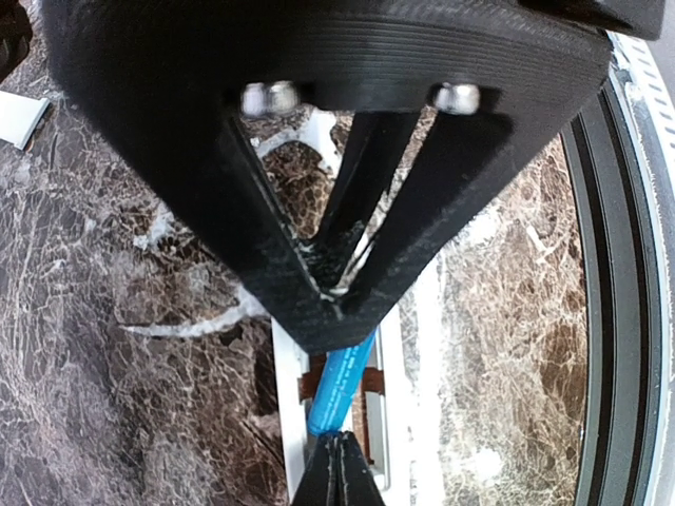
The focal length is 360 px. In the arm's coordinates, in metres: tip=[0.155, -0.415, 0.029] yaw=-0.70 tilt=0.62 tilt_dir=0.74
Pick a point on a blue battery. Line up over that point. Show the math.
Blue battery: pixel (345, 364)
Spot straight below the gripper: (331, 428)
Error right in the image ≈ 0.002 m
Error up in the image ≈ 0.024 m
Image right, in the arm's axes = (cos(yaw), sin(yaw)) = (cos(-0.70), sin(-0.70)) = (0.765, -0.644)
Image up, in the arm's axes = (-sin(yaw), cos(yaw)) = (0.644, 0.765)
Move = error right · image right + error up · image up = 0.002 · (0.765, -0.644) + 0.024 · (0.644, 0.765) = (0.017, 0.017) m
Target = tip + move = (0.155, -0.415) + (0.017, 0.017) = (0.172, -0.398) m
Distance to move = √(0.017² + 0.017²) = 0.024 m
Already lined up (within 0.02 m)? 0.024 ≥ 0.02, so no
